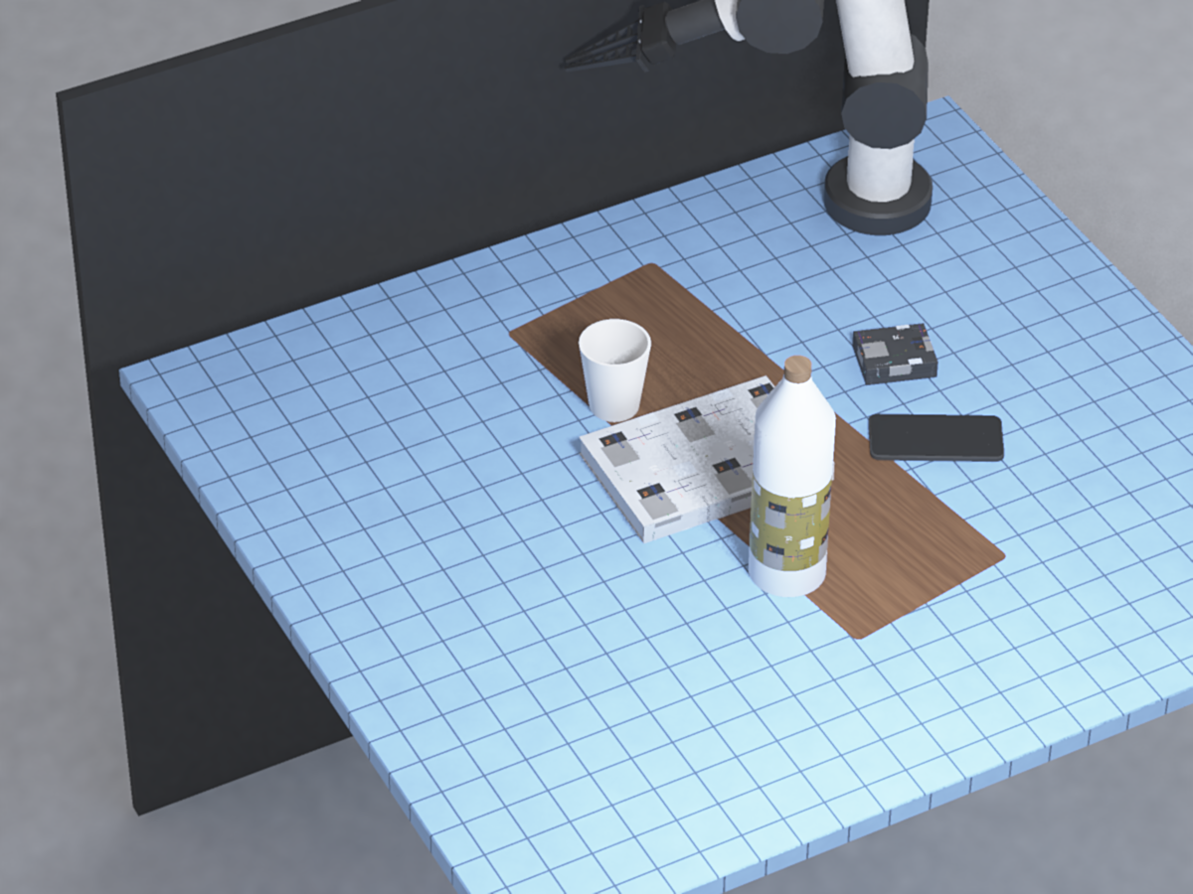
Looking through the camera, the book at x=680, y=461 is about 15.1 feet away.
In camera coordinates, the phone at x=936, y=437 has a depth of 15.3 feet.
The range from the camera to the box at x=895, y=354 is 15.5 feet.
